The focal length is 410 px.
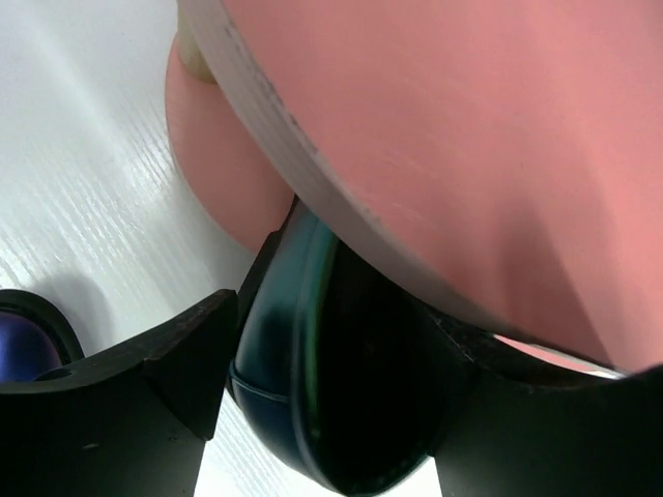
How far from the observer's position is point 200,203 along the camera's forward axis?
222mm

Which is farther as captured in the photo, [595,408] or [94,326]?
[94,326]

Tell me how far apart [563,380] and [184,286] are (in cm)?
19.4

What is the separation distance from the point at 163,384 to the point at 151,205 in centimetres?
15.0

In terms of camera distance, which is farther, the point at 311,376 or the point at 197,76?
the point at 197,76

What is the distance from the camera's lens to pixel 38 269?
196mm

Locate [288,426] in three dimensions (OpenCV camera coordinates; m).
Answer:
(-0.013, 0.050, 0.118)

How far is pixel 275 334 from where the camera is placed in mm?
124

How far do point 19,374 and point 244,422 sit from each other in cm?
11.6

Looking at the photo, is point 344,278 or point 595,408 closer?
point 595,408

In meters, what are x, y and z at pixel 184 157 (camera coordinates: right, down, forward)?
(-0.073, -0.047, 0.198)

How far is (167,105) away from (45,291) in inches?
4.29

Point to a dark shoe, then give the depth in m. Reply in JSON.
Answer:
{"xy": [312, 415], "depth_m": 0.113}

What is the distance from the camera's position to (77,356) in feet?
0.585

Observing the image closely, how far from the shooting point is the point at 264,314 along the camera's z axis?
0.130 meters

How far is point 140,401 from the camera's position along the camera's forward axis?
0.252ft

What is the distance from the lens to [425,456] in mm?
129

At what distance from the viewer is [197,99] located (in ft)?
0.649
